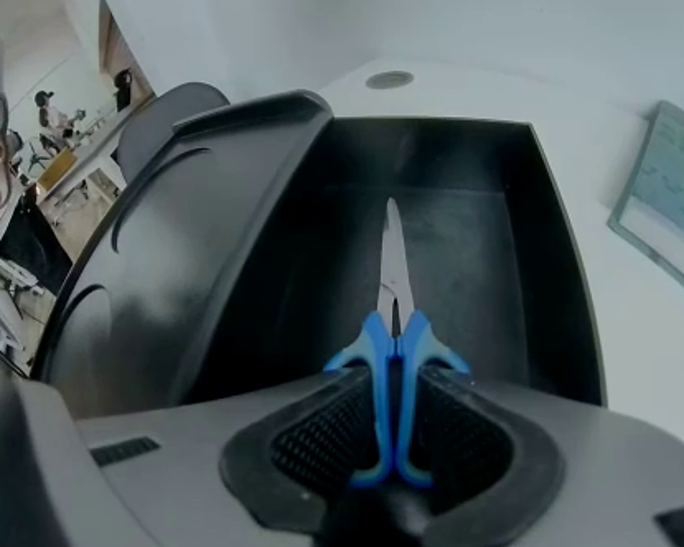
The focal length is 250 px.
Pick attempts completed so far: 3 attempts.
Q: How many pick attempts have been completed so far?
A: 3 attempts
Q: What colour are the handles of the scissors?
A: The handles of the scissors are blue.
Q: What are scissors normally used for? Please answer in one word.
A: Cutting
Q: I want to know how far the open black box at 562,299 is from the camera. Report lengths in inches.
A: About 2.8 in
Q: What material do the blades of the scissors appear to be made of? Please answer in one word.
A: Metal
